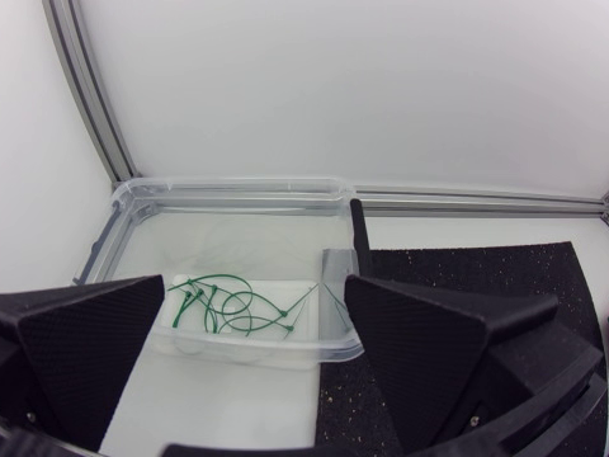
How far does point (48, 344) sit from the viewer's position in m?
0.039

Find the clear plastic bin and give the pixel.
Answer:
[241,189]

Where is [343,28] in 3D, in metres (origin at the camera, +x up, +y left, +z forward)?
(0.258, -0.063, 0.311)

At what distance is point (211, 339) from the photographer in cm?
19.1

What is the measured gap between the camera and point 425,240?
476 millimetres

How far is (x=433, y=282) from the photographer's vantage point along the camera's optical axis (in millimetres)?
410

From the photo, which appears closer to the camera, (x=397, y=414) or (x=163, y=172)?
(x=397, y=414)

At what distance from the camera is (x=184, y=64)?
0.338 metres

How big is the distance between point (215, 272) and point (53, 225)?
263 millimetres

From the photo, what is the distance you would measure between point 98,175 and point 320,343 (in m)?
0.461

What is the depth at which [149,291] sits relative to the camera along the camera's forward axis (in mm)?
87

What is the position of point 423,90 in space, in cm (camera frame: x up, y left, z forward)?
(20.1, -18.9, 37.6)

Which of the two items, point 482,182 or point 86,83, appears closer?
point 86,83

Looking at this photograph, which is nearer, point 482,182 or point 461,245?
point 461,245

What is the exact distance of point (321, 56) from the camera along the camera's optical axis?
13.50 inches

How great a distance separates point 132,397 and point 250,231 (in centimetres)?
28.4

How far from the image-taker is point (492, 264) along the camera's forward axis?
427mm

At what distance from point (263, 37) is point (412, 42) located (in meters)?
0.209
